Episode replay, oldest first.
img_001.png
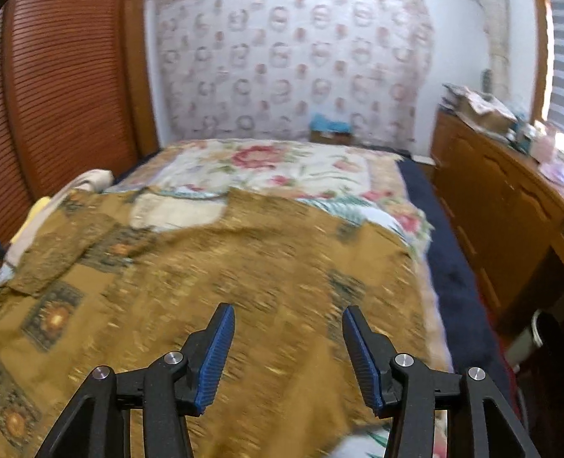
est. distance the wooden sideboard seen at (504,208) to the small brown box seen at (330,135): 126.4cm.
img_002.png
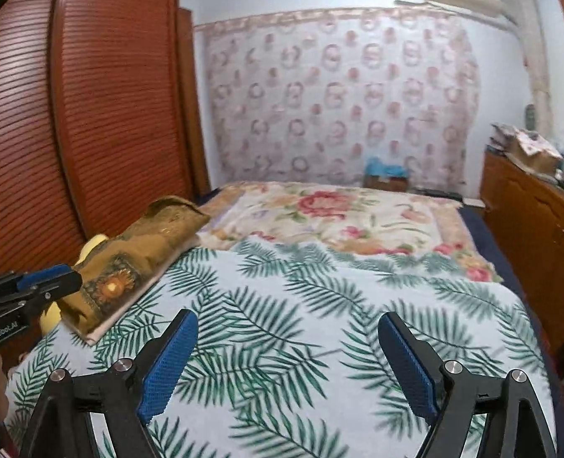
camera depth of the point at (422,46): 134.4cm.
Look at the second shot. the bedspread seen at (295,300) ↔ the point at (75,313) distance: 30.4cm.
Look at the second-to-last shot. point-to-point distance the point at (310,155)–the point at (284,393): 122.8cm.
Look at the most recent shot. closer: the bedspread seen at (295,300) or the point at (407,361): The point at (407,361).
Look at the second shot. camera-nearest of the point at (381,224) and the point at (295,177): The point at (381,224).
